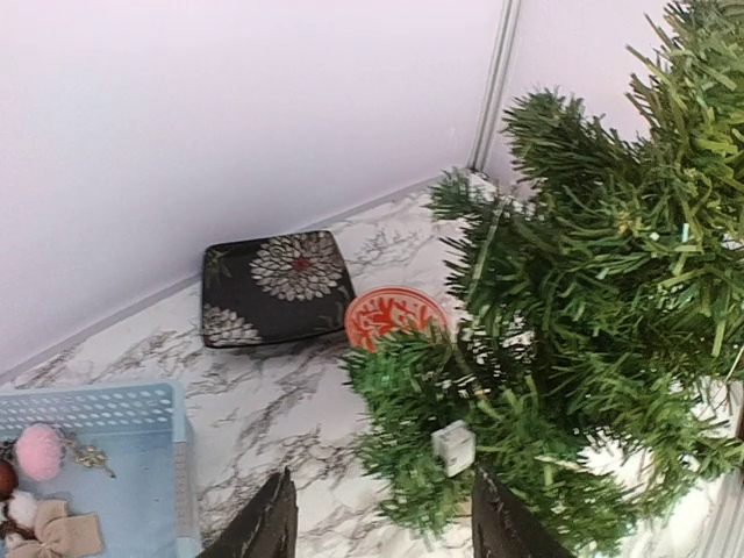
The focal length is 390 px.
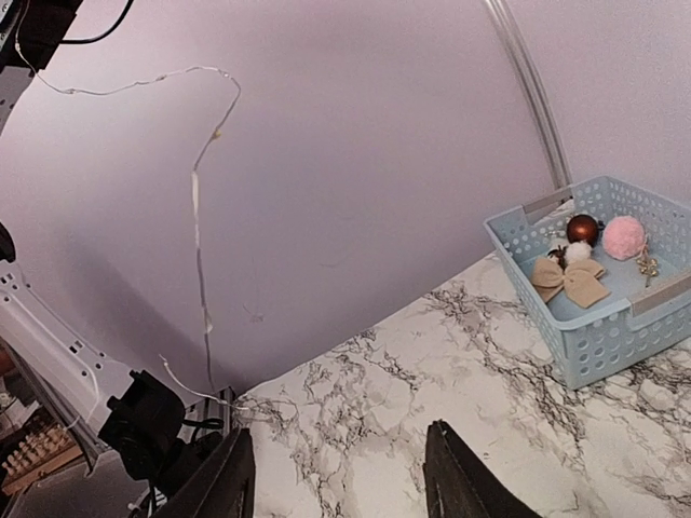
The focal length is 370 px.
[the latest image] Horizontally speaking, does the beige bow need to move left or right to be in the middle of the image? Left
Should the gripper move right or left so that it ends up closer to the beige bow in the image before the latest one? Left
